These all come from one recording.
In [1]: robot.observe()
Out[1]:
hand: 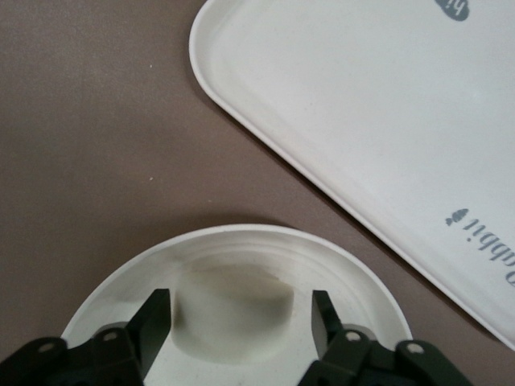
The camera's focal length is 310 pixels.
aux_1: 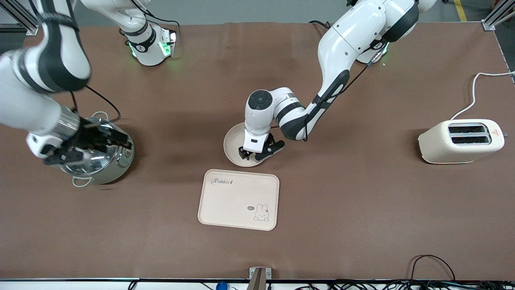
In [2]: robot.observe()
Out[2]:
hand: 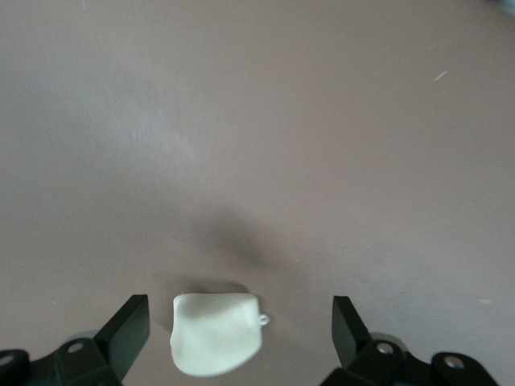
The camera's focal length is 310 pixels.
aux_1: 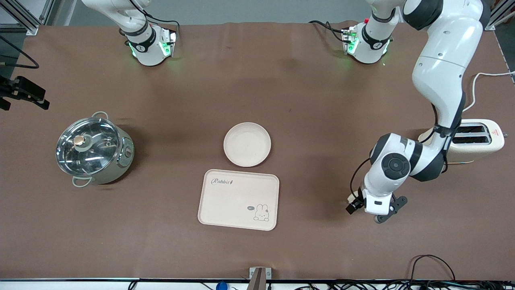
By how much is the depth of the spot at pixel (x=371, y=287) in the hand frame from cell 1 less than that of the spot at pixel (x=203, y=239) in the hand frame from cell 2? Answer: 1.3 in
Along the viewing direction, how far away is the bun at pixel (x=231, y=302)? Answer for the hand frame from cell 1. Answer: 6.1 in
